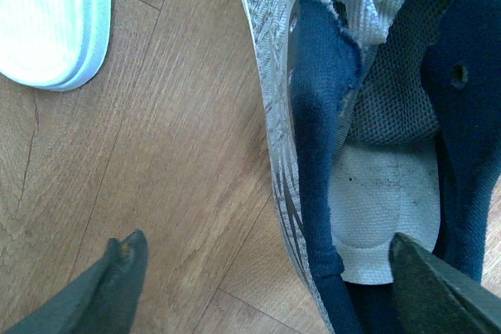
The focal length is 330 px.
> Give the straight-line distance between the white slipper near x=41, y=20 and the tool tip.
0.178 meters
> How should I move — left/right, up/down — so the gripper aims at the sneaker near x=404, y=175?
0.059 meters right, then 0.002 meters up
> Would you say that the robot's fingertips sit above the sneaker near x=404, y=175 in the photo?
no
